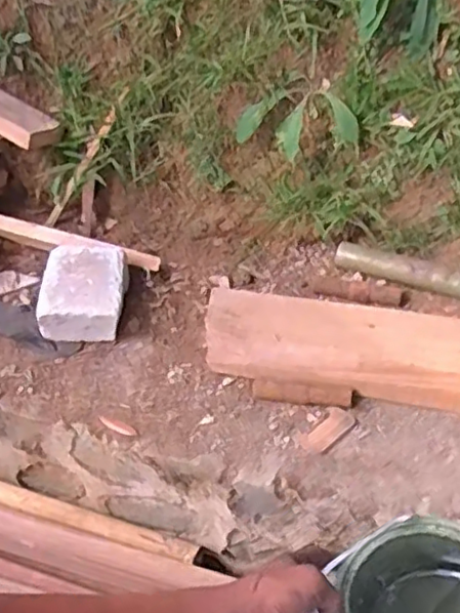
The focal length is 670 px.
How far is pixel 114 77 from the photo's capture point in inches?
62.00

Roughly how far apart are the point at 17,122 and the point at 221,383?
759 mm

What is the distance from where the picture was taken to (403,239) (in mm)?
1428

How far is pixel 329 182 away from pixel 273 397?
499 millimetres

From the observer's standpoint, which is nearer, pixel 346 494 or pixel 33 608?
pixel 33 608

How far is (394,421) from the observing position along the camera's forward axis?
1217mm

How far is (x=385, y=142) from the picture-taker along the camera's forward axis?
1.42 metres

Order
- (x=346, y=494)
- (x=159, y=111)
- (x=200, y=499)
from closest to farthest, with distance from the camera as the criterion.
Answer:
(x=346, y=494)
(x=200, y=499)
(x=159, y=111)

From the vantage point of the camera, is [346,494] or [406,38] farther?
[406,38]

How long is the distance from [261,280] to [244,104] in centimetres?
38.6

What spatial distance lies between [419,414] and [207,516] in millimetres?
442

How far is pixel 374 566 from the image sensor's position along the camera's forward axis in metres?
0.77

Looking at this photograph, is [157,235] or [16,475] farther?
[157,235]

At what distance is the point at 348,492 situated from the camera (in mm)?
1100

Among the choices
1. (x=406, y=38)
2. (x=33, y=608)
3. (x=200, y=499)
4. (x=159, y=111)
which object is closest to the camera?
(x=33, y=608)

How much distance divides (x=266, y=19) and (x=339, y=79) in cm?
19.4

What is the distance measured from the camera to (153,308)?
1.46m

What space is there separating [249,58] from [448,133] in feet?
1.43

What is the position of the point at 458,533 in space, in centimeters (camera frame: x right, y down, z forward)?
(21.0, 20.9, 61.5)

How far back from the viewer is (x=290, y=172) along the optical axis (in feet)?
4.85

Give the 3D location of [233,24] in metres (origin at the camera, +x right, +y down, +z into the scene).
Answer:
(0.005, -0.594, 1.466)

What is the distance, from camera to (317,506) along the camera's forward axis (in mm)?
1109

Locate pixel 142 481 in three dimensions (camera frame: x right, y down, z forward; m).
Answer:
(-0.168, 0.336, 1.266)
